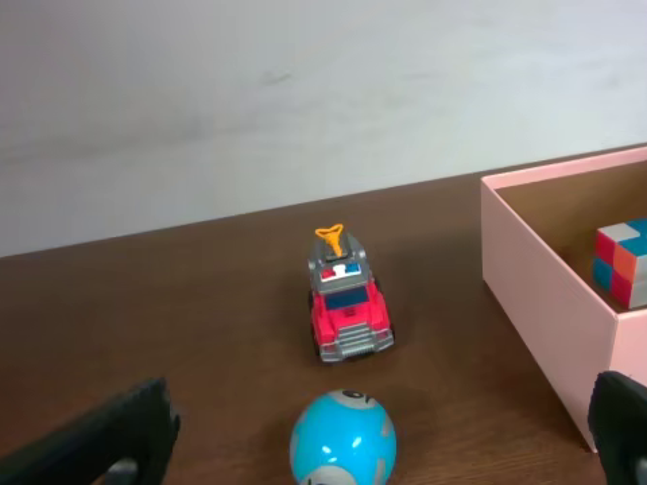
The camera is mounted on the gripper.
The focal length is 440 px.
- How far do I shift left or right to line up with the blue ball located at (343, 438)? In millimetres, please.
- Close to 22mm left.
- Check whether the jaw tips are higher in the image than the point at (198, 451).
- Yes.
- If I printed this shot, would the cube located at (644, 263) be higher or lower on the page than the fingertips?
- In the shot, the cube located at (644, 263) appears higher than the fingertips.
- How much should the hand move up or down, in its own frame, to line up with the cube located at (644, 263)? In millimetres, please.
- Move 86mm down.
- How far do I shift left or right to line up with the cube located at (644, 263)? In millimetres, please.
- Close to 196mm right.
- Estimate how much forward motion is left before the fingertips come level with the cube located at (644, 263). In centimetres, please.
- 21.9cm forward.
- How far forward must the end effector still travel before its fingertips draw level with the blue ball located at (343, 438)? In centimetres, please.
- 8.8cm.
